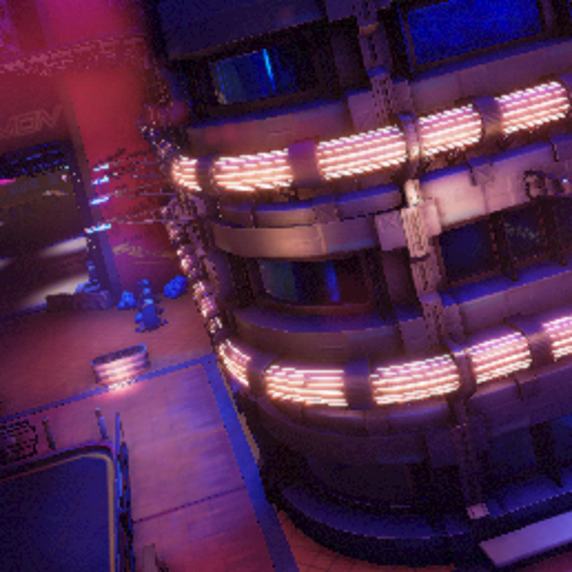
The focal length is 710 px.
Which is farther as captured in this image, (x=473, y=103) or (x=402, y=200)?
(x=402, y=200)

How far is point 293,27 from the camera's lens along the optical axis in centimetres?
1346

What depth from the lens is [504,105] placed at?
545 inches

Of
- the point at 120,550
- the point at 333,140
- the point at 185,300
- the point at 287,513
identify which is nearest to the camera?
the point at 333,140

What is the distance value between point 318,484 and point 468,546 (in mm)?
3580

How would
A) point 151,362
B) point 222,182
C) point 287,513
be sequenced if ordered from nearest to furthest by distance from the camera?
point 222,182, point 287,513, point 151,362

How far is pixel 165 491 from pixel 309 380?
813cm

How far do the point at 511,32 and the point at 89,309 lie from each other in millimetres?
28542

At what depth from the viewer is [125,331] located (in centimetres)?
3419

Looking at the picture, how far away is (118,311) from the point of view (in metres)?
37.1

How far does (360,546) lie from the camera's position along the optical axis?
17.6m

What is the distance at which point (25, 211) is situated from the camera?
72347mm

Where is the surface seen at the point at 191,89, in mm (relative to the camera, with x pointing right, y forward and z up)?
(-2308, 16672, 4823)

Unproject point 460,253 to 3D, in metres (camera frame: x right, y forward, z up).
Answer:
(3.69, 16.19, 0.86)

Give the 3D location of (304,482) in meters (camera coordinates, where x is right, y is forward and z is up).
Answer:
(0.32, 19.15, -4.55)

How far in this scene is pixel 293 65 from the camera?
14358mm

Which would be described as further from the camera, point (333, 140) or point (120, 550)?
point (120, 550)

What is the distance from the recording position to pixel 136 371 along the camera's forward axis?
95.9ft

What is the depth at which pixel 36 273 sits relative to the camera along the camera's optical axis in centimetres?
4804

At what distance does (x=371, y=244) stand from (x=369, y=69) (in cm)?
353

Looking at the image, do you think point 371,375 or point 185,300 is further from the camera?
point 185,300

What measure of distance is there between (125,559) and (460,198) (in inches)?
439

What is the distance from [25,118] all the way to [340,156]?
2770cm
